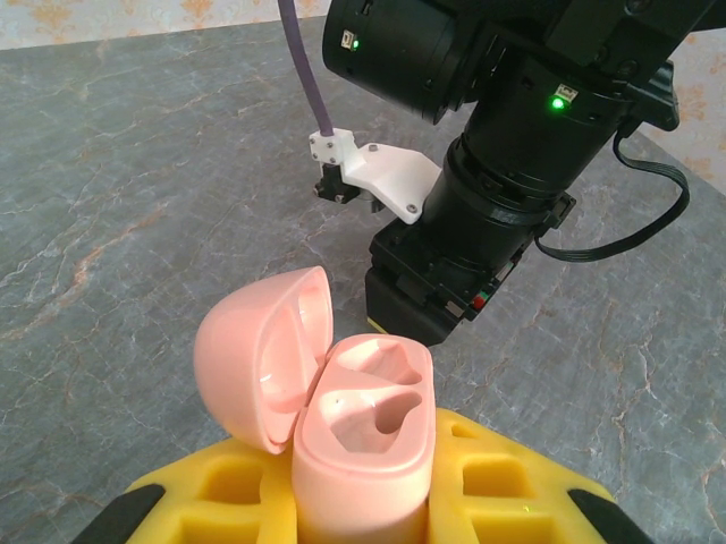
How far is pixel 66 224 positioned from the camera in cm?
31.8

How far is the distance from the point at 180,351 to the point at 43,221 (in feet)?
0.478

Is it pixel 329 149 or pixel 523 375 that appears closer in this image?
pixel 329 149

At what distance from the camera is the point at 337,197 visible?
0.868ft

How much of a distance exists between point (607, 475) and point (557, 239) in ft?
0.695

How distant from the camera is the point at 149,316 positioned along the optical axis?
0.291m

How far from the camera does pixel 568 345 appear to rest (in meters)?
0.351

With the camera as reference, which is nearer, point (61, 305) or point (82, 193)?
point (61, 305)

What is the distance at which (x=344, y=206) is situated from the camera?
1.270ft

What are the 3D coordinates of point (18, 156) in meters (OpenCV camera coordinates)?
(-0.264, -0.090, 0.344)

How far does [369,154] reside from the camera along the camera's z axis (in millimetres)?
272

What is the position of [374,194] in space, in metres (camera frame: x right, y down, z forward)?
(0.010, -0.045, 0.253)

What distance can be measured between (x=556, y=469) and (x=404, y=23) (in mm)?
166

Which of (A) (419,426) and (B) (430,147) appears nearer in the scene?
(A) (419,426)

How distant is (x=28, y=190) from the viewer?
0.328 m

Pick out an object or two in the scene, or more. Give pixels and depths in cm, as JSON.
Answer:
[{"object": "pale pink charging case", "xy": [369, 425], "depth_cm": 7.3}]

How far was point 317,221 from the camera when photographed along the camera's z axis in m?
0.370

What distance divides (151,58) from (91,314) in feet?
0.993
